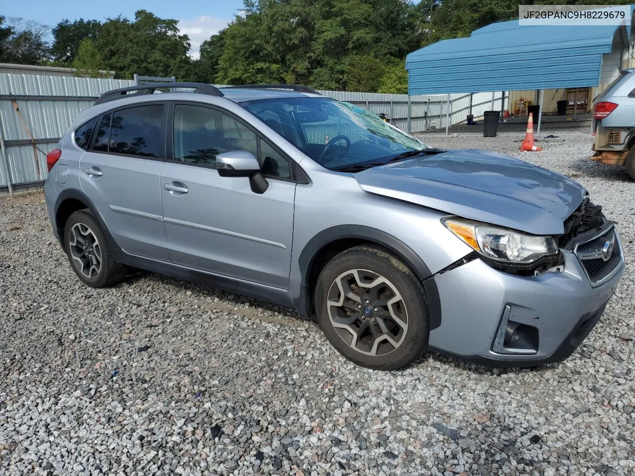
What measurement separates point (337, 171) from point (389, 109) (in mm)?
19974

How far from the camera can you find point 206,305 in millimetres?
4438

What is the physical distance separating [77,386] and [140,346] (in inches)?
22.6

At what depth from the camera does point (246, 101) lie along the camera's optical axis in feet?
12.5

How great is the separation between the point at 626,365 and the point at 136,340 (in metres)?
3.28

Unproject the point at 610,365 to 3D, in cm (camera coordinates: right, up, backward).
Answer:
(182, -79, -326)

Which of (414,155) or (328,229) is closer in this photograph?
(328,229)

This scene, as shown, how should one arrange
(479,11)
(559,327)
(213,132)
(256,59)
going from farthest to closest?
(256,59) → (479,11) → (213,132) → (559,327)

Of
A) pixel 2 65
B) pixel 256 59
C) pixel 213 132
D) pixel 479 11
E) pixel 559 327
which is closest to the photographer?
pixel 559 327

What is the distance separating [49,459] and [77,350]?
4.06ft

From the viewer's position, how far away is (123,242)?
14.5 feet

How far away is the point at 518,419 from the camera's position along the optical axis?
2.77 m

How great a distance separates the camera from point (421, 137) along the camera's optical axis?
2238 centimetres

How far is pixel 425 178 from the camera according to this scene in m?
3.12

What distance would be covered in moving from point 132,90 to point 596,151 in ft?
24.9

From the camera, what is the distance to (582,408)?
283 cm

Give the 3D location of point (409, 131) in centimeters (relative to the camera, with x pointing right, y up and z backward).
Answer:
(426, 495, -2439)

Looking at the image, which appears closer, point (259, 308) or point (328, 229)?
point (328, 229)

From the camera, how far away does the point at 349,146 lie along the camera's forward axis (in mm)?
3762

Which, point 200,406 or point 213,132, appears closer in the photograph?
point 200,406

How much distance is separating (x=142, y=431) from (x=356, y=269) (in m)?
1.45

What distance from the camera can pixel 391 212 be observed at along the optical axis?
295 centimetres

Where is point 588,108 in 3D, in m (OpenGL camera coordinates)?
(14.47, 6.91, -28.17)
